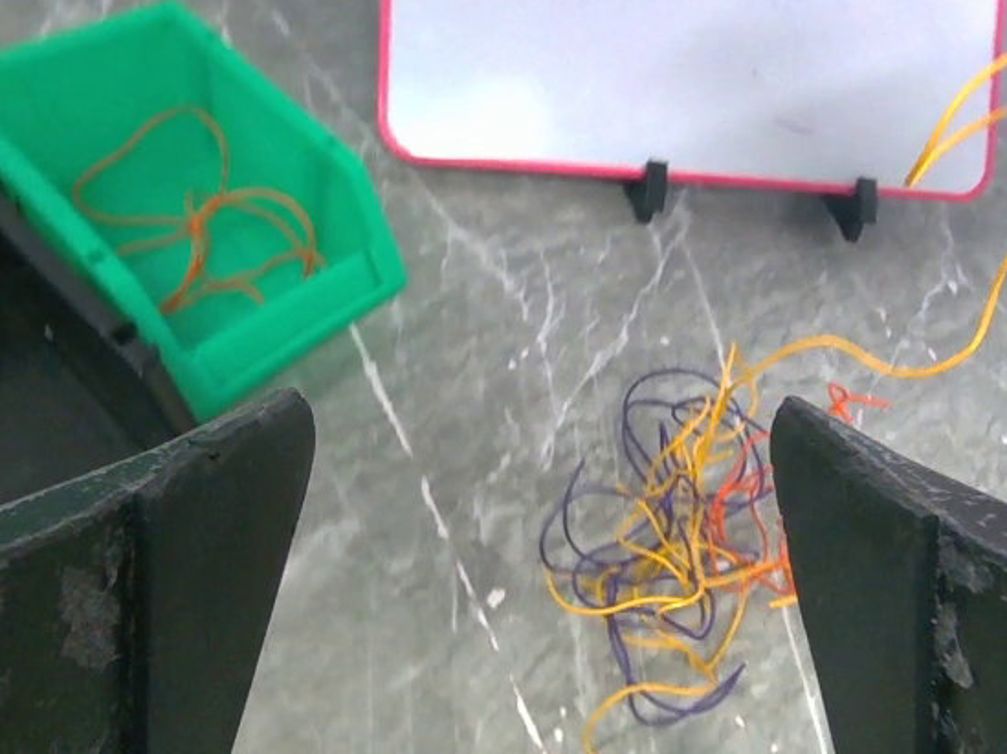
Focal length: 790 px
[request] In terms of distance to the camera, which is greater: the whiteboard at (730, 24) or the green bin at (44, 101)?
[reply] whiteboard
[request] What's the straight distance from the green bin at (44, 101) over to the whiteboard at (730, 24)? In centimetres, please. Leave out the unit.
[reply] 38.4
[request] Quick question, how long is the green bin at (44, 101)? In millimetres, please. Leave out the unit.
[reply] 185
